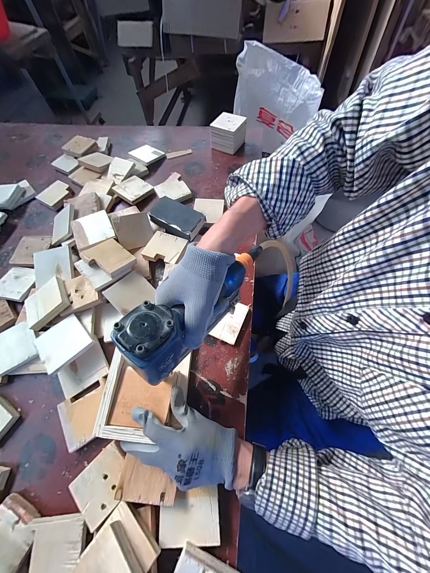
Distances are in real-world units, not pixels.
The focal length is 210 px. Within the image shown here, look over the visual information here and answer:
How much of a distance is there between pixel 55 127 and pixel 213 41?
2.921 ft

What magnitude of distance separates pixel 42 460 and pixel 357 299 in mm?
578

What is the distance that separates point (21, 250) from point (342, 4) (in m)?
1.85

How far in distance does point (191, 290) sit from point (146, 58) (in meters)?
1.59

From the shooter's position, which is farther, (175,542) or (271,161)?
(175,542)

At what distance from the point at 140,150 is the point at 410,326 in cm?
82.6

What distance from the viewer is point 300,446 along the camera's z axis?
0.32 meters

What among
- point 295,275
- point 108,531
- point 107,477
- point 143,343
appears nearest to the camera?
point 143,343

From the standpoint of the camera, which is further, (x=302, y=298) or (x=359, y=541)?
(x=302, y=298)

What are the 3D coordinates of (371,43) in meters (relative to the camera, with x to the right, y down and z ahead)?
(0.738, -1.143, 1.004)

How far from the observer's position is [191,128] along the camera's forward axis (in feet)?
2.60

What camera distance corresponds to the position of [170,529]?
0.31m

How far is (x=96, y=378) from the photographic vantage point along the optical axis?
425 mm

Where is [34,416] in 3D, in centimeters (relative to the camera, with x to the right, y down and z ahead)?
(-35.0, 25.2, 41.4)

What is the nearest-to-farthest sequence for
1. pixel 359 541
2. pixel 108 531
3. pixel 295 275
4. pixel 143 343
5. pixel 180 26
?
pixel 143 343
pixel 359 541
pixel 108 531
pixel 295 275
pixel 180 26

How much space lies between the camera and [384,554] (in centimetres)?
22.1

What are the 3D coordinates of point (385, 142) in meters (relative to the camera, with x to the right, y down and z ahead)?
(0.156, -0.132, 0.196)

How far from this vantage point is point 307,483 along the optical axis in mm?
267

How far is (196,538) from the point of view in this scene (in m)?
0.31

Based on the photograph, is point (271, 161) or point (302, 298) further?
point (302, 298)

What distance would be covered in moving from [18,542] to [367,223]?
0.65m

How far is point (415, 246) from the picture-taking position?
0.625 ft

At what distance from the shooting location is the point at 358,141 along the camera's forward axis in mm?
228
